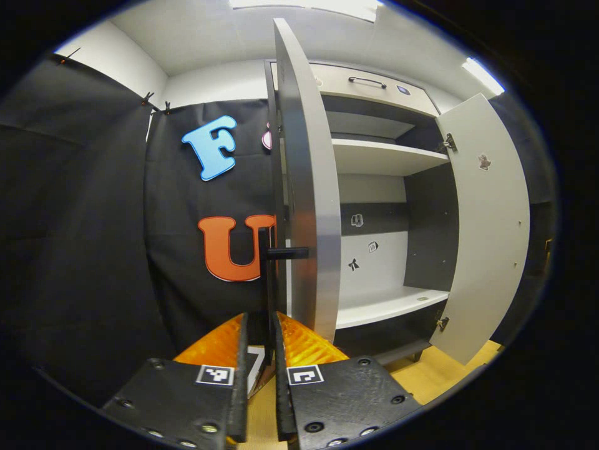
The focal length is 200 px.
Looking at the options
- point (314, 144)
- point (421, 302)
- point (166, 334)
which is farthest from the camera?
point (166, 334)

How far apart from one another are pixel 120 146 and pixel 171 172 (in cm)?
26.1

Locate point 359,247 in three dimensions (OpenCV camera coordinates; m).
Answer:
(0.187, 0.076, 0.586)

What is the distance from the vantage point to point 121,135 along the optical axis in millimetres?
441

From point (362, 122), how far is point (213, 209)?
61.5 centimetres

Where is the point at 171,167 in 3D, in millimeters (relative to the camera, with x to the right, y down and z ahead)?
(-513, -277, 657)

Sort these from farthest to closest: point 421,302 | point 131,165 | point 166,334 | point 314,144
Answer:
1. point 166,334
2. point 131,165
3. point 421,302
4. point 314,144

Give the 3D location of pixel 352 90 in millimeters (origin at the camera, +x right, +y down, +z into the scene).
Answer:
(129, -317, 315)

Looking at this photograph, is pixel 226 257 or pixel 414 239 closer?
pixel 414 239

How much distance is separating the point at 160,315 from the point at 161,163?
76.5 centimetres

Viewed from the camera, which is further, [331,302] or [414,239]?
[414,239]

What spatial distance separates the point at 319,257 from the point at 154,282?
0.837 m

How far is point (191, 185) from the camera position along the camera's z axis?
2.226 ft

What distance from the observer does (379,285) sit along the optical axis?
606 mm

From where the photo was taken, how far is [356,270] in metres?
0.587

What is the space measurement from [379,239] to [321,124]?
1.805 feet

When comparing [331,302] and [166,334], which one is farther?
[166,334]

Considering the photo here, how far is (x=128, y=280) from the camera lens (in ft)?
1.621

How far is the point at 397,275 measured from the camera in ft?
2.018

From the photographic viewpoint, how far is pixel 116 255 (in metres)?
0.457

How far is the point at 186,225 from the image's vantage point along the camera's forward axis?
668 millimetres

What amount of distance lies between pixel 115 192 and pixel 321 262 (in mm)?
744

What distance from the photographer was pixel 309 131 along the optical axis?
0.120m
